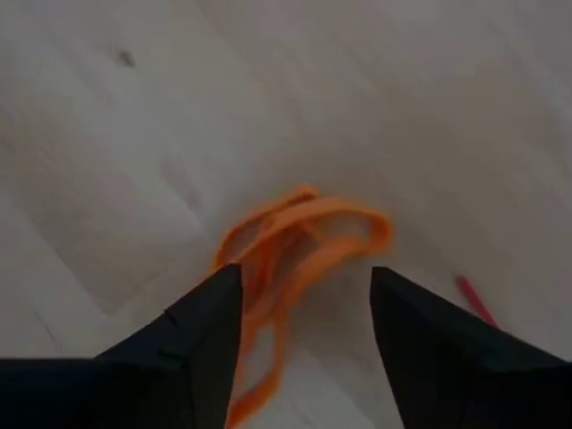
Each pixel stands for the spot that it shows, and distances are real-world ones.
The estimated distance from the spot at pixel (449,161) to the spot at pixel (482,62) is 1.2 in.
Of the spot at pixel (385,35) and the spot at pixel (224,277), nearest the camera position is the spot at pixel (224,277).
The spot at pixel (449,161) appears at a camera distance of 4.7 in.
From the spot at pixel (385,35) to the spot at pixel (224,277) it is 3.4 in.
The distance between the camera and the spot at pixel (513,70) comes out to 4.7 in.
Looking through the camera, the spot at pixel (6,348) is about 4.9 in away.
